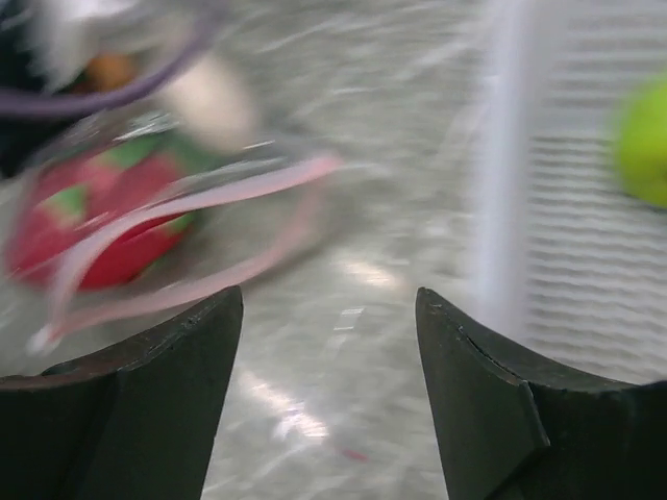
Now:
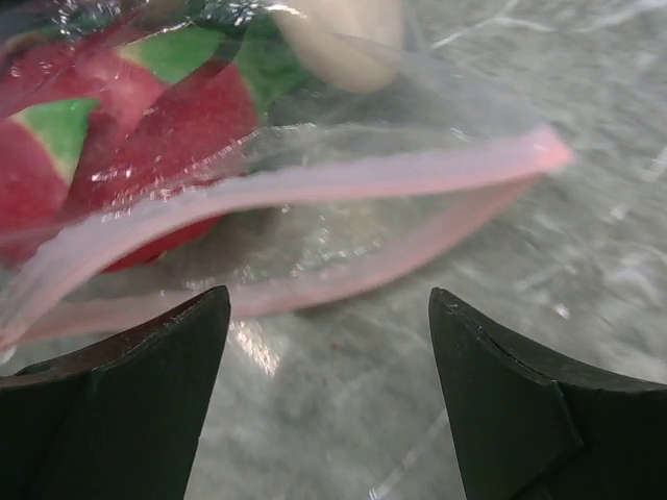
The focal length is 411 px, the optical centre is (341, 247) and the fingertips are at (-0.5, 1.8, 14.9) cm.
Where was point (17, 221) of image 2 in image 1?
[47, 252]
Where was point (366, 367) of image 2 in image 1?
[282, 323]
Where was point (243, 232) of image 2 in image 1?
[190, 253]
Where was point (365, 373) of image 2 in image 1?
[282, 327]
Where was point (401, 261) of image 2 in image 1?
[278, 250]
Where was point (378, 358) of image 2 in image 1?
[286, 317]
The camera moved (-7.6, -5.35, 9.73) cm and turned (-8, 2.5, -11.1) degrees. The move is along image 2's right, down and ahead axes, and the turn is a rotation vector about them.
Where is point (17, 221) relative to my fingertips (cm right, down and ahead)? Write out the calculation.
In image 1: (47, 252)
Lens distortion: small
With the camera's turn undone = (47, 252) rotated by (8, -2.5, 11.1) degrees = (24, 132)
Disparity in y = 132 - 221 = -89 px
Pixels from centre = 132 - 247 = -115 px
Depth = (focal length * move down - pixels from centre * move ahead) / disparity = (411 * (-5.35) - (-115) * 9.73) / (-89) = (-2198.85 - (-1118.95)) / (-89) = -1079.9 / (-89) = 12.1 cm
Right of the camera: about -9.7 cm
Down from the camera: about -0.8 cm
Offset = (right, down, depth) - fingertips = (-9.7, -0.8, 12.1) - (-0.5, 1.8, 14.9) = (-9.2, -2.6, -2.8) cm
Between the fingers? no
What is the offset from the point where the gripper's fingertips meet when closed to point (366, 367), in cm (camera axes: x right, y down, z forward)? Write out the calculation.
In image 1: (282, 323)
Lens distortion: small
With the camera's turn undone = (282, 323) rotated by (8, -2.5, 11.1) degrees = (257, 251)
Disparity in y = 251 - 367 = -116 px
Pixels from centre = 251 - 247 = 4 px
Depth = (focal length * move down - pixels from centre * move ahead) / disparity = (411 * (-5.35) - 4 * 9.73) / (-116) = (-2198.85 - 38.92) / (-116) = -2237.77 / (-116) = 19.3 cm
Right of the camera = (x - centre x) * depth / focal length = (366 - 341) * 19.3 / 411 = 1.2 cm
Down from the camera = (y - centre y) * depth / focal length = (367 - 247) * 19.3 / 411 = 5.6 cm
Offset = (right, down, depth) - fingertips = (1.2, 5.6, 19.3) - (-0.5, 1.8, 14.9) = (1.7, 3.8, 4.4) cm
Between the fingers? no
